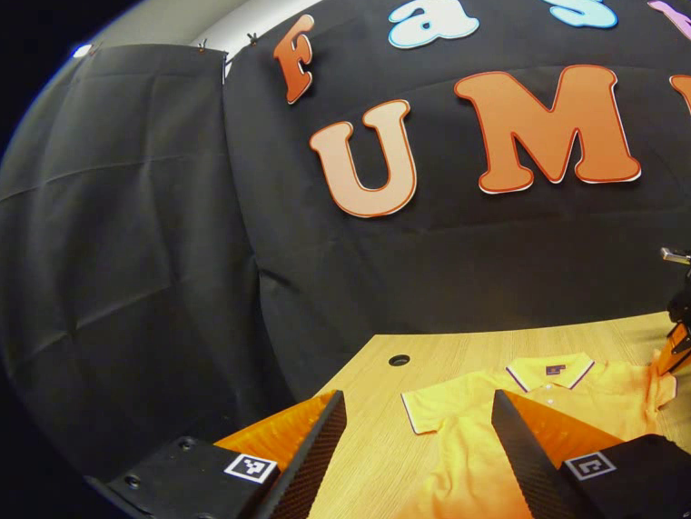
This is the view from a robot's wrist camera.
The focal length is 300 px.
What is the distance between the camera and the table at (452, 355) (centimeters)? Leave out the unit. 61.3
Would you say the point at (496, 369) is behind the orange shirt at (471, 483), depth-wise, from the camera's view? yes
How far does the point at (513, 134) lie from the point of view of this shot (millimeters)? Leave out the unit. 486
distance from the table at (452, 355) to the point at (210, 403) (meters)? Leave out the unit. 0.736
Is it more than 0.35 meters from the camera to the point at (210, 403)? yes
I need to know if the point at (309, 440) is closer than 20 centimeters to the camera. yes
